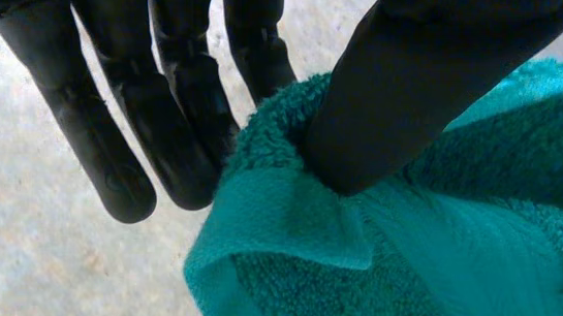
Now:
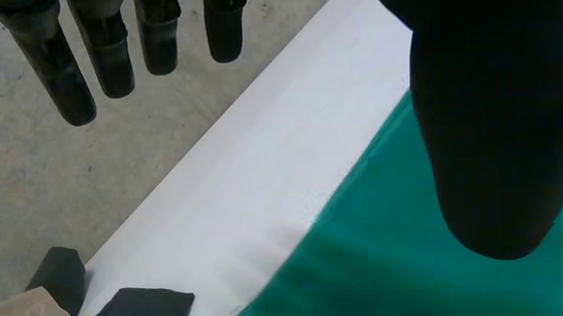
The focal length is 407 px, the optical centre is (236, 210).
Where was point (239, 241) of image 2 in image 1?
out of view
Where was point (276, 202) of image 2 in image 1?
out of view
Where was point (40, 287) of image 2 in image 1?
out of view
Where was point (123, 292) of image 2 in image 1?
out of view
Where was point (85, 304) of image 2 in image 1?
out of view
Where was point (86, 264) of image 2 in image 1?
out of view
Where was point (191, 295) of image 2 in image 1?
out of view
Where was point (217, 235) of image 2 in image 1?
out of view
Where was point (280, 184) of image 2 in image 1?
out of view
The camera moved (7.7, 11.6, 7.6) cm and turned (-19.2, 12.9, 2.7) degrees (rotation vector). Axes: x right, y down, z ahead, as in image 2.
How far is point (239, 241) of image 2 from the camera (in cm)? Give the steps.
Match in image 1: out of view, so can't triangulate
Depth by eye ≈ 36.1 cm
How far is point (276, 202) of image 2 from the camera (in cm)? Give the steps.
Match in image 1: out of view, so can't triangulate
Depth by eye ≈ 36.1 cm
